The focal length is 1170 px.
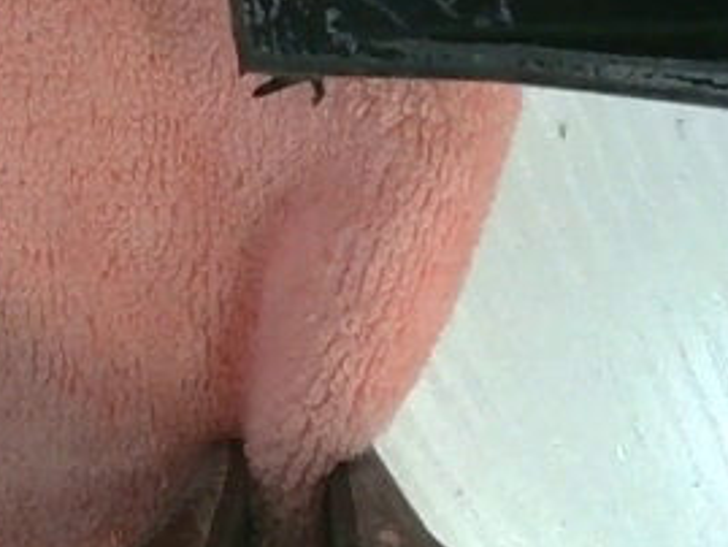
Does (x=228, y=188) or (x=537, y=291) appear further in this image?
(x=537, y=291)

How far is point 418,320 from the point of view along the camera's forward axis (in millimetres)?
149

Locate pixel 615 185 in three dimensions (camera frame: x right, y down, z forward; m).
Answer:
(0.036, -0.013, 0.171)

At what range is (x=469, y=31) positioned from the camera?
3.96 inches

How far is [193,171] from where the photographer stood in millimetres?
140

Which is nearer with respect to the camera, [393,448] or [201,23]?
[201,23]

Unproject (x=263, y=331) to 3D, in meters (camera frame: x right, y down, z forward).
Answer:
(-0.013, 0.007, 0.145)

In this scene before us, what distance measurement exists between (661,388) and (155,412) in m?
0.082

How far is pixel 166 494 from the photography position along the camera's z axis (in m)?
0.145

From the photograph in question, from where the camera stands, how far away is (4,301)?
13.3 cm

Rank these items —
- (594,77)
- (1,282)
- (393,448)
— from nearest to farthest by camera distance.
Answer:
(594,77) < (1,282) < (393,448)

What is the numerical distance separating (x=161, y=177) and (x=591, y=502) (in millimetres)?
87

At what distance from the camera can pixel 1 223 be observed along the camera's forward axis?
5.18 inches

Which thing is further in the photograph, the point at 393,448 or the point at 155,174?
the point at 393,448

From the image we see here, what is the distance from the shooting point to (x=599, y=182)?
0.557ft

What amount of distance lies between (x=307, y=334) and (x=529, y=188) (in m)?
0.041

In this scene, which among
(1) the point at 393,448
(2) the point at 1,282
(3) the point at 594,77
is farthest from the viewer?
(1) the point at 393,448

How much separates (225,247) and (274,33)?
39mm

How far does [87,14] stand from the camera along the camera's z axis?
0.432ft

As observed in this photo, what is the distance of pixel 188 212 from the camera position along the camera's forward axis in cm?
14.0

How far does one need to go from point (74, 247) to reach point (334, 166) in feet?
0.107

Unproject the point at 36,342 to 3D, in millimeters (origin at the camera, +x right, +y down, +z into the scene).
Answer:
(-39, 8, 135)

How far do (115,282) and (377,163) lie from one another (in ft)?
0.114
